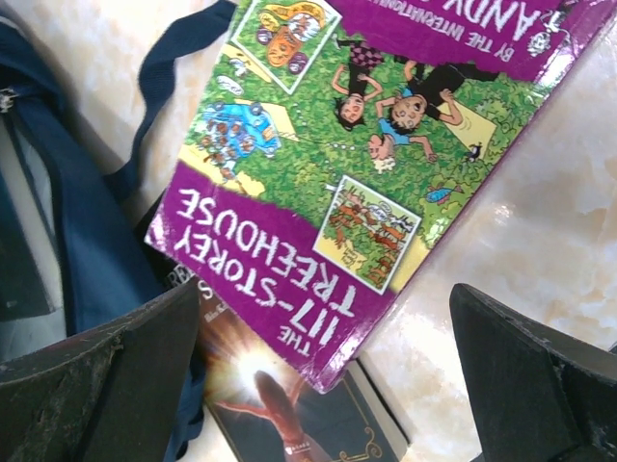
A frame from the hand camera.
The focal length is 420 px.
Is the spot at pixel x=459, y=307 in front of the spot at pixel x=251, y=26, as seen from the camera? -> Yes
Quick one: depth of the spot at pixel x=311, y=265 in centimetres? Digits only. -> 19.5
How far back from the lens is the spot at pixel x=21, y=385 in centimetres? Digits only. -> 6.6
Length of the straight line joining the spot at pixel x=549, y=231 and the spot at pixel x=459, y=307 in centimetres? Digits only. -> 5.9
Let me know how far beyond the spot at pixel x=549, y=231 the spot at pixel x=301, y=427 sits along the viewing direction. (in centimetres) Digits only. -> 9.6
What's the distance to the spot at pixel x=17, y=294 from the camera position in centimetres? Digits only. -> 36.1
